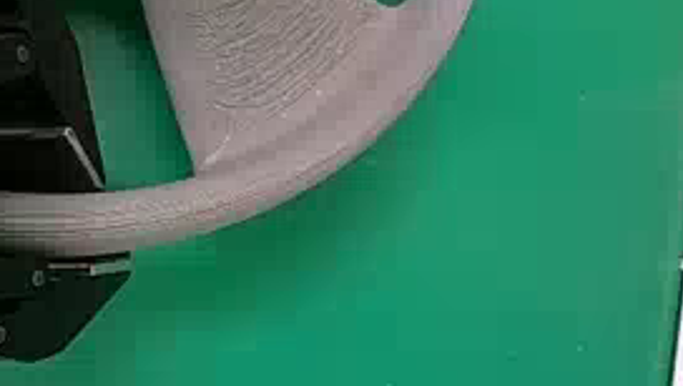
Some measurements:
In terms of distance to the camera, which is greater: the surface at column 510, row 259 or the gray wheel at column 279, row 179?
surface at column 510, row 259
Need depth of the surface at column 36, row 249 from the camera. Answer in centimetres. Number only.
11.4
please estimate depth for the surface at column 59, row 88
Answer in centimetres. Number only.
11.9
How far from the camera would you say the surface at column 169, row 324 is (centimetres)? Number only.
20.2
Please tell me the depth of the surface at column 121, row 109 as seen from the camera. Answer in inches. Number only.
7.7
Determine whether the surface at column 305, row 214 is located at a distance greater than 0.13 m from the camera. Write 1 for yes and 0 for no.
1
